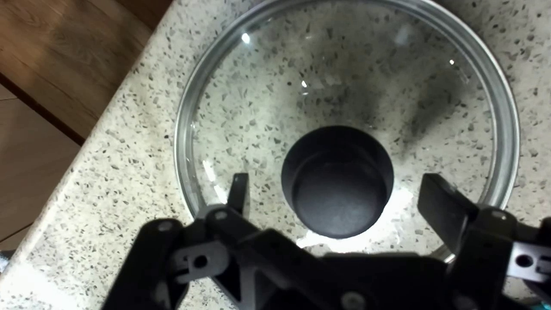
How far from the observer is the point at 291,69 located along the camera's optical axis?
0.594 feet

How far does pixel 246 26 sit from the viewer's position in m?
0.178

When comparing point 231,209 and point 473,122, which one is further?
point 473,122

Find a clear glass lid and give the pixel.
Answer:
[258, 107]

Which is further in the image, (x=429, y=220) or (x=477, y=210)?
(x=429, y=220)

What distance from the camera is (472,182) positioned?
7.34 inches

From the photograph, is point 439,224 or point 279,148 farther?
point 279,148

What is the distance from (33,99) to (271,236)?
1.401m

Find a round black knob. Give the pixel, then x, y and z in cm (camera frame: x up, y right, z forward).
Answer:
(339, 198), at (-1.9, 2.8, 14.1)

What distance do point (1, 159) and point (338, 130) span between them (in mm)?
1043

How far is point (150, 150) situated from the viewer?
208mm

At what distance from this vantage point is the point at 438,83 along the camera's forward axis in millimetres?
173

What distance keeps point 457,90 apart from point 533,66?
0.038 meters

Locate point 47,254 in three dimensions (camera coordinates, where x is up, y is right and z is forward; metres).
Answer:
(-0.077, -0.179, 0.246)

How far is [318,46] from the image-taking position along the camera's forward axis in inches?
6.92

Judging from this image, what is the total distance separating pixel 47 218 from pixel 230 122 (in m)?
0.163

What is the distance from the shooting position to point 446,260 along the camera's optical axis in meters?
0.197

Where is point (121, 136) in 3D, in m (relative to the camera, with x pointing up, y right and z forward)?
(0.013, -0.103, 0.209)

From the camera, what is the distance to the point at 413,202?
7.67 inches
